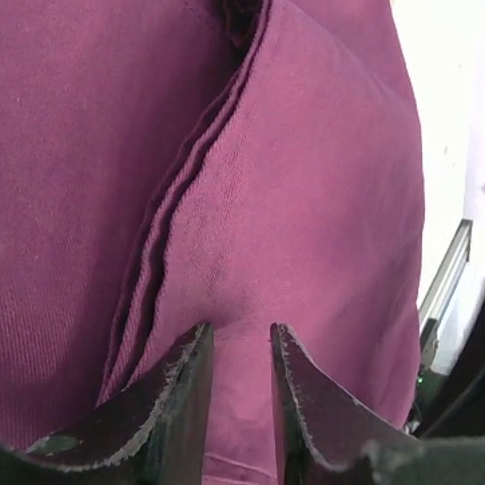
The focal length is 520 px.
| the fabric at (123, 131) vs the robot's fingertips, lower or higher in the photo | Higher |
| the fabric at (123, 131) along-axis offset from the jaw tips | 1.7 inches |
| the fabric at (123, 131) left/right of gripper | Left |
